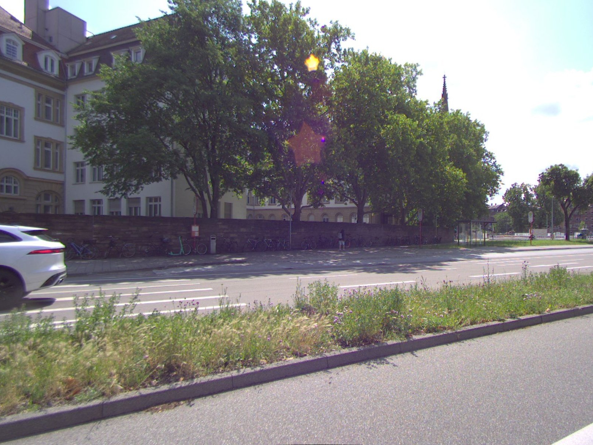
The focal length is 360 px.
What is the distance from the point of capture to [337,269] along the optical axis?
14.6m

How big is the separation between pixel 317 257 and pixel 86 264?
11324mm

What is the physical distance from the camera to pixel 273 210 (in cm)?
7503

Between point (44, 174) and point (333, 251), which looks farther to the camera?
point (44, 174)

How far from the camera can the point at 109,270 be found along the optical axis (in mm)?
15152

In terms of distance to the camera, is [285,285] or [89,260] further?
[89,260]

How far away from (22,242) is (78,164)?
107 ft

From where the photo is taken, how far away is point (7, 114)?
33.1 metres

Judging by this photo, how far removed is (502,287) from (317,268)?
9009 millimetres

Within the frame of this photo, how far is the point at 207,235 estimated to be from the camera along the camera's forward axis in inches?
930

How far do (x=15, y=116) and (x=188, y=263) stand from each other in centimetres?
2698

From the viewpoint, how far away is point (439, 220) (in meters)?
54.4

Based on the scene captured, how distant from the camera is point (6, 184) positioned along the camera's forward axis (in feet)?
114

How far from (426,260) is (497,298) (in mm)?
13691

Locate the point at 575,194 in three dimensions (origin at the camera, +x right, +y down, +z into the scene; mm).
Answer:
(40391, -3818, 50103)

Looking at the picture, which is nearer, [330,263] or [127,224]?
[330,263]

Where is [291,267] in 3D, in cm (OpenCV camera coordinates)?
(-19, 192, 1614)

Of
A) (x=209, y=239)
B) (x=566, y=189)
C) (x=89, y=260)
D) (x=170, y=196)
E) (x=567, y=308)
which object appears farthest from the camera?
(x=566, y=189)

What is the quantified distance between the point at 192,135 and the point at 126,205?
56.0 ft

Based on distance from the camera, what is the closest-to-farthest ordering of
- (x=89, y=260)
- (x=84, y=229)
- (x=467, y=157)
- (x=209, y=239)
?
(x=89, y=260)
(x=84, y=229)
(x=209, y=239)
(x=467, y=157)

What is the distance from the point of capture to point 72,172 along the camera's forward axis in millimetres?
36381

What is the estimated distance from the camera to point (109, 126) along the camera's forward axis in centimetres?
2197

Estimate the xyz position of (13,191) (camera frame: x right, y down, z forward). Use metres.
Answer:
(-24.15, -2.56, 33.13)
